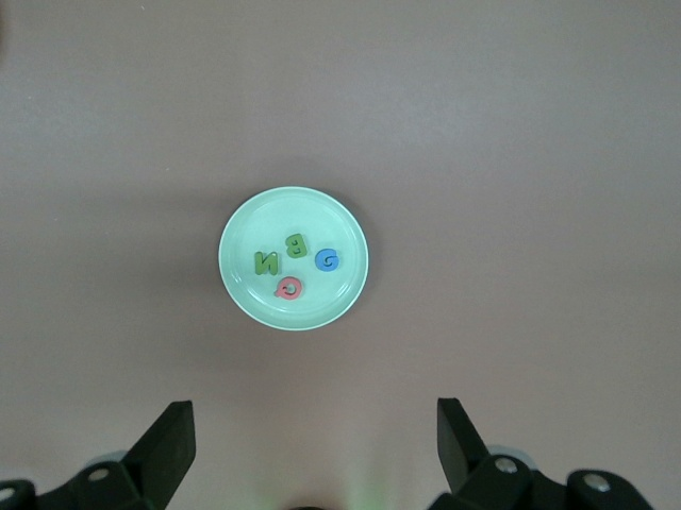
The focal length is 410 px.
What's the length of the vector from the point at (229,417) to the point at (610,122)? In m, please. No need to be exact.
about 0.68 m
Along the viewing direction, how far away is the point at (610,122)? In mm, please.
about 528 mm
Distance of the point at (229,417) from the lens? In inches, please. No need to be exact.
about 25 in
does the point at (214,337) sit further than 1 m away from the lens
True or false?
false
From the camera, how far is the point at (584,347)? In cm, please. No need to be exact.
about 61 cm
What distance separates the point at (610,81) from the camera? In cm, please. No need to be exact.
about 52 cm
